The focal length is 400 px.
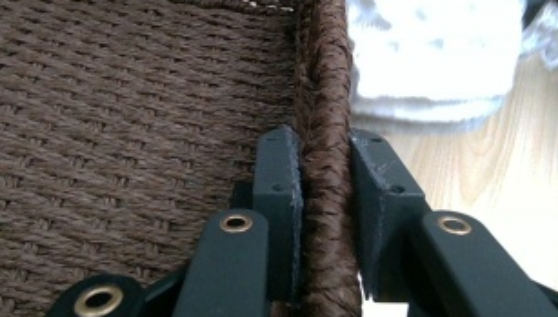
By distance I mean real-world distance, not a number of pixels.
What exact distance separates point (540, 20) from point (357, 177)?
97 millimetres

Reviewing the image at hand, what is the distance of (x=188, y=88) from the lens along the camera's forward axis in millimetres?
242

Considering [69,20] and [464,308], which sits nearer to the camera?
[464,308]

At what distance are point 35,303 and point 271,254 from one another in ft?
0.47

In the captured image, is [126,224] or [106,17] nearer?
[126,224]

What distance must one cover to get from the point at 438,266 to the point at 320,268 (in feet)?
0.07

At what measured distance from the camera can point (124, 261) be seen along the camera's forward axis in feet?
0.60

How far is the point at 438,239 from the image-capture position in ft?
0.22

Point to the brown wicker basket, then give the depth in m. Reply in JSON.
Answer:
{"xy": [322, 81], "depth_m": 0.112}

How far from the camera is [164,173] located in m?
0.21

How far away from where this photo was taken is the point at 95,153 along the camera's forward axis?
0.702 feet

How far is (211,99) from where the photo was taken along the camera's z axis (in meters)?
0.24

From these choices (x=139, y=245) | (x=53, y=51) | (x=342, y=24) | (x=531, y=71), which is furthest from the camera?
(x=531, y=71)

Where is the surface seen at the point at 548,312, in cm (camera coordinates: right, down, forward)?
(3.4, 2.0, 5.1)

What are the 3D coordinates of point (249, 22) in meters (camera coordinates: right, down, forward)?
(-0.021, -0.097, 0.276)

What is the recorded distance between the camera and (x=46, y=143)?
0.22 metres

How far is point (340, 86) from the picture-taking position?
0.357ft
